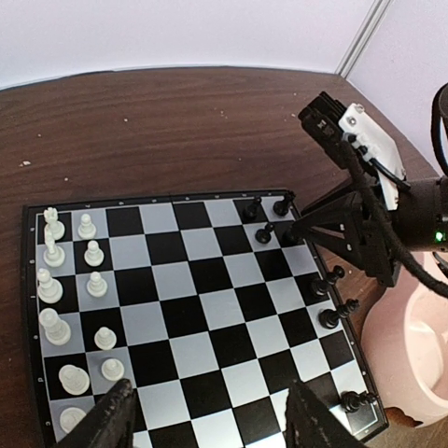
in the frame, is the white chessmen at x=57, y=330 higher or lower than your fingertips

The white chessmen at x=57, y=330 is higher in the frame.

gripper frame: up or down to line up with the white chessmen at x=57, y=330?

For pointing at the white chessmen at x=57, y=330, the required vertical shift in the end effector's frame is down.

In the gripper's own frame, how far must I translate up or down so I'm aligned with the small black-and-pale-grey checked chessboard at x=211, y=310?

The up/down move of the end effector in its own frame that lines it up with the small black-and-pale-grey checked chessboard at x=211, y=310 is 7.2 cm down.

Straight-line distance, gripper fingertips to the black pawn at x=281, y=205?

roughly 25.7 cm

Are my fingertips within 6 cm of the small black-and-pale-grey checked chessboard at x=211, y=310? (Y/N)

N

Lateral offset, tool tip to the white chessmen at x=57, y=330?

10.5 cm left to line up with the white chessmen at x=57, y=330.

